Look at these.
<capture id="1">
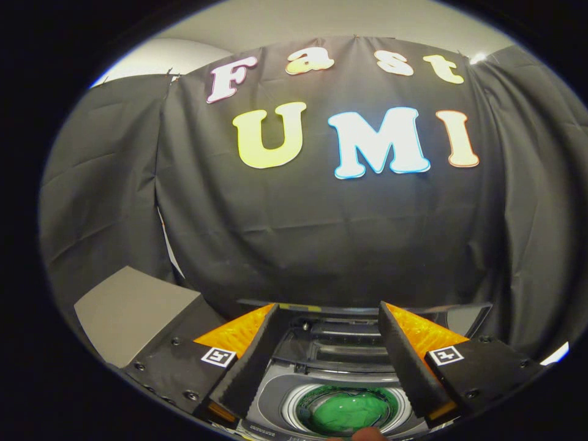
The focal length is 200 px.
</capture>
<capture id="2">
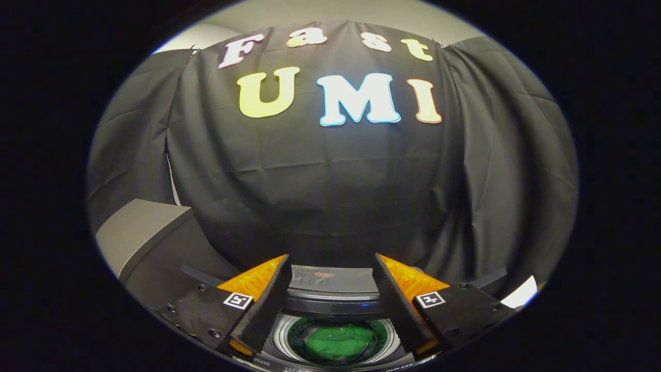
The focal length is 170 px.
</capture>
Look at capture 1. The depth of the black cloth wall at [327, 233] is 0.724 metres.
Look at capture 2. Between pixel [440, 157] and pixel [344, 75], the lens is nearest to pixel [344, 75].
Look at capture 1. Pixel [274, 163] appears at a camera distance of 0.742 metres.
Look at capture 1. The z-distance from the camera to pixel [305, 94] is 0.651 metres.
